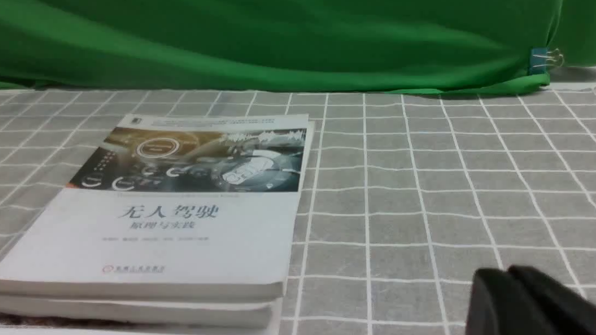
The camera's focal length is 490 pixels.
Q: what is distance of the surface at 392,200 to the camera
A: Its depth is about 42.2 centimetres.
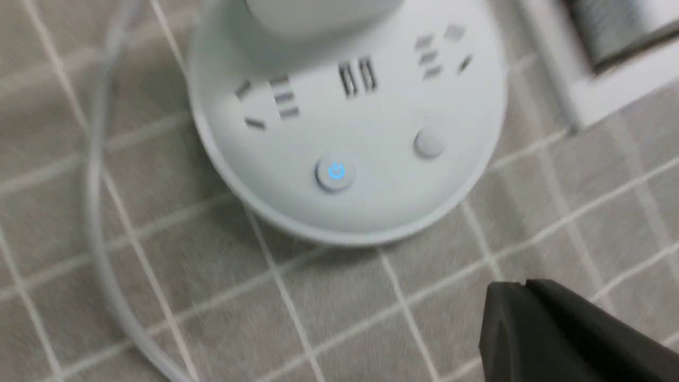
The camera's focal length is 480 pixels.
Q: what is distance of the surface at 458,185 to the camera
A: Its depth is about 19.9 centimetres.
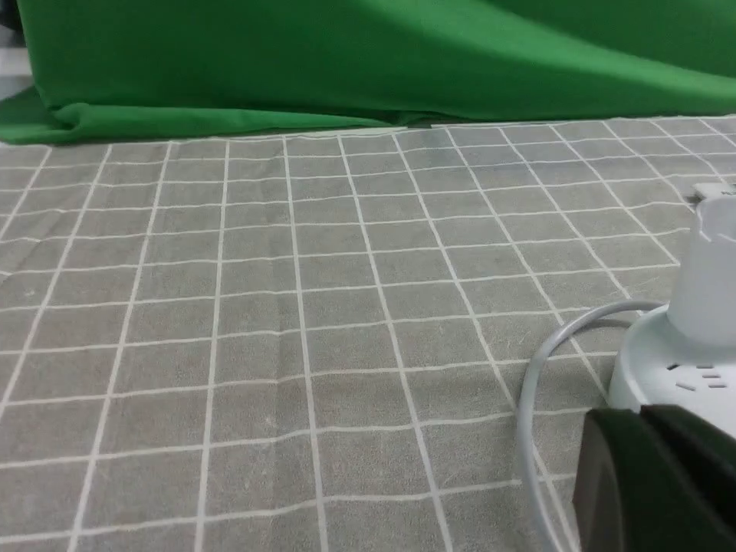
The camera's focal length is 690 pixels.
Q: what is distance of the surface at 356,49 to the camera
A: Its depth is about 55.9 centimetres.
